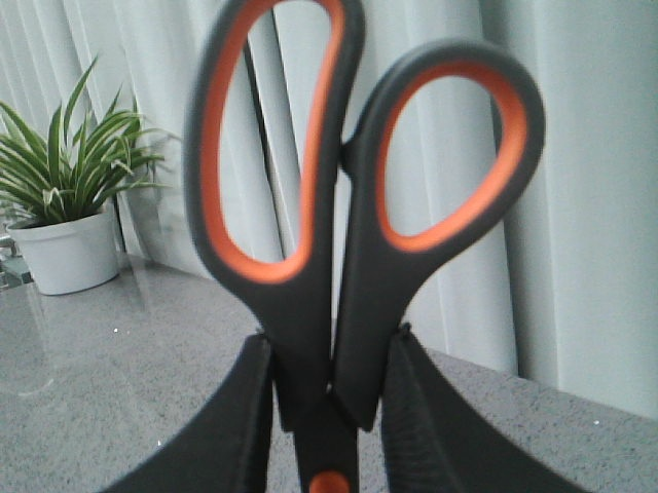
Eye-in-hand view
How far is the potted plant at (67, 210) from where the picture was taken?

917 mm.

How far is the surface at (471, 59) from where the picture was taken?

95 mm.

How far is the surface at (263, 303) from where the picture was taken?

102 mm.

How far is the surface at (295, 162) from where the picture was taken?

638 mm.

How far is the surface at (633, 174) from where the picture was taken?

384 mm.

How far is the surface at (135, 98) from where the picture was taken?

892 mm.

